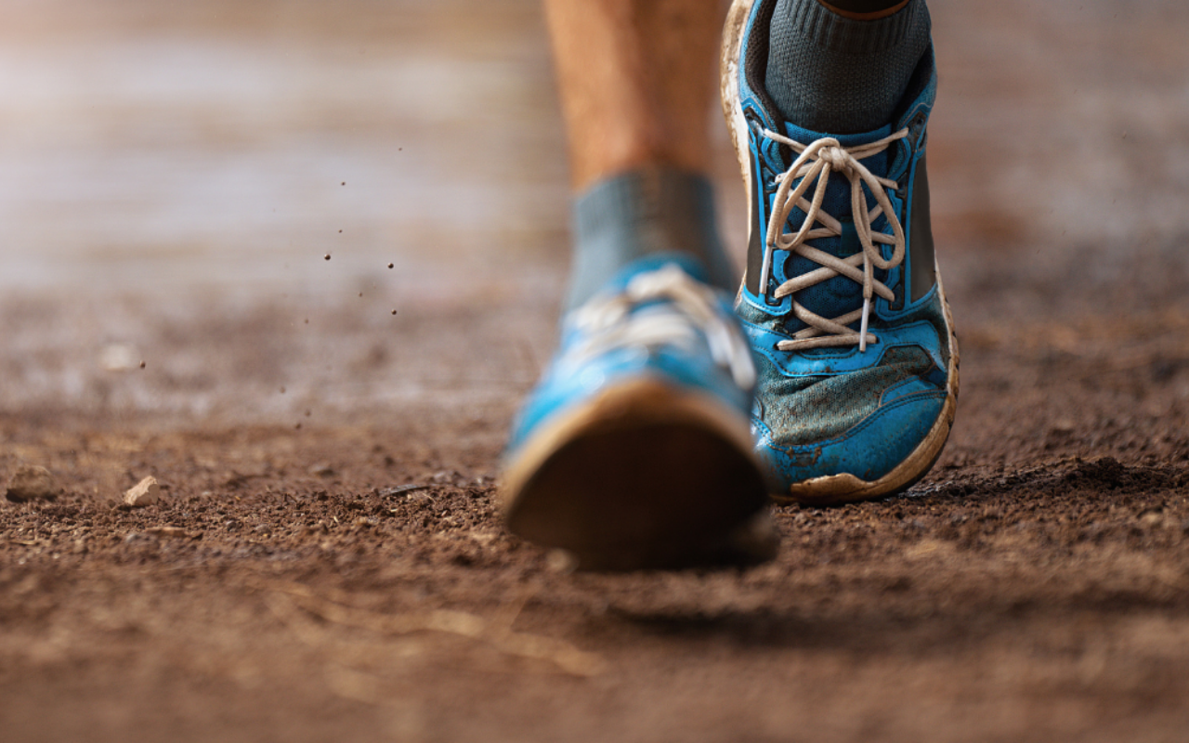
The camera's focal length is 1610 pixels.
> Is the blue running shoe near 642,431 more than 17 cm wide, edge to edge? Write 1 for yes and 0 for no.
0
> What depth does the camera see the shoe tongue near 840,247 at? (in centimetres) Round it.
approx. 88 cm
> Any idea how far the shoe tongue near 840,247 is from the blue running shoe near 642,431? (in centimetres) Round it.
approx. 28 cm
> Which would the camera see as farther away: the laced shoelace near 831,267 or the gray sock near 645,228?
the laced shoelace
